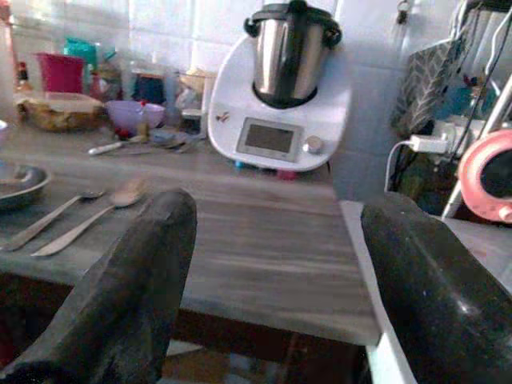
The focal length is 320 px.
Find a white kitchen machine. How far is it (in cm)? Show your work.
Position in the image: (280, 103)
Edge pixels: (220, 69), (349, 99)
Span in pixels = √((349 − 220)² + (99 − 69)²) = 132 px
True span ≈ 28.8 cm
Distance from the camera = focal length × true span ÷ span in pixels = 320 × 28.8 ÷ 132 = 69.8 cm
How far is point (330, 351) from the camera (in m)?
0.299
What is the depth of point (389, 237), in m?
0.082
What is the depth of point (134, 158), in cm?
60.5
